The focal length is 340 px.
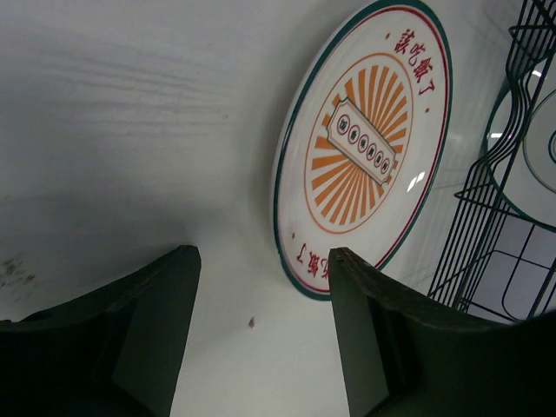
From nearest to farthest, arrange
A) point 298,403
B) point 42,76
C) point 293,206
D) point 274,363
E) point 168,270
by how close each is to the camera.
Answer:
point 42,76 → point 168,270 → point 293,206 → point 274,363 → point 298,403

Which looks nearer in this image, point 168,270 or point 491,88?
point 168,270

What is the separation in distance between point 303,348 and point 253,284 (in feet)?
0.313

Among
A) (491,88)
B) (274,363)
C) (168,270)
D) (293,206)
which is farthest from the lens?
(491,88)

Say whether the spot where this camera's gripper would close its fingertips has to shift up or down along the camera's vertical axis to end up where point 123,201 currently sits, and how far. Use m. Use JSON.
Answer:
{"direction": "up", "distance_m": 0.021}

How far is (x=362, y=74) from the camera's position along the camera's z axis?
17.6 centimetres

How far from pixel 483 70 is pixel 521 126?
0.136m

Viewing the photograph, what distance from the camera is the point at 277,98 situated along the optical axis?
0.148m

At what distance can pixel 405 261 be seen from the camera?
1.078 ft

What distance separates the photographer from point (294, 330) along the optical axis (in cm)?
23.0

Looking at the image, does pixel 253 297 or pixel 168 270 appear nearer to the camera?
pixel 168 270

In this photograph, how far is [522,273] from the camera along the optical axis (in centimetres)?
54.1

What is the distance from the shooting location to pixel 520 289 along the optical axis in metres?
0.546

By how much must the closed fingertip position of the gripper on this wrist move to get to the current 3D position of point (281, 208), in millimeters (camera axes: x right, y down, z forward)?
(9, -20, 14)

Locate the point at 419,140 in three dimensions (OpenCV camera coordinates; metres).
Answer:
(0.106, -0.054, 0.247)

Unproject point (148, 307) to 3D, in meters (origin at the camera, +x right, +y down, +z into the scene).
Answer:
(-0.034, 0.026, 0.092)

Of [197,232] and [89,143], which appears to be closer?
[89,143]

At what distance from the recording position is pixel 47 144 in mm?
96

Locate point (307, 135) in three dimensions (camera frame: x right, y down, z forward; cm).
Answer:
(1.5, -3.7, 16.0)

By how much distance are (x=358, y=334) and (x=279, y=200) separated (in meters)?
0.076

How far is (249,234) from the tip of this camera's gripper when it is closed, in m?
0.020

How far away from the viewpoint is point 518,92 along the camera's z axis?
372 mm

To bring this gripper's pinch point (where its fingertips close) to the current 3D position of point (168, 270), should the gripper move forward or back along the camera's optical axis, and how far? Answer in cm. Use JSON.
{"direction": "back", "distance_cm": 3.9}

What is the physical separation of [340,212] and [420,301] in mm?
128

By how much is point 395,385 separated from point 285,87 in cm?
12.3

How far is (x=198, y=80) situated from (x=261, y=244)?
0.283 feet

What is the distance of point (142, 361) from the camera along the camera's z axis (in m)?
0.089
